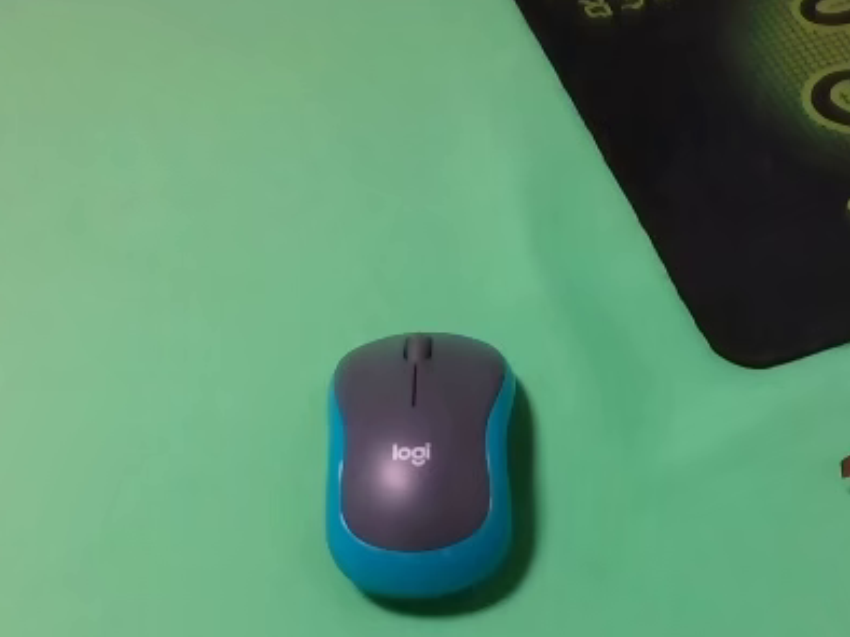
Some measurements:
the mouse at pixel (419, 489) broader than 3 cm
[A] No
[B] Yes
[B] Yes
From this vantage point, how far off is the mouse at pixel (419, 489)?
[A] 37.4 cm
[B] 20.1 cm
[A] 37.4 cm
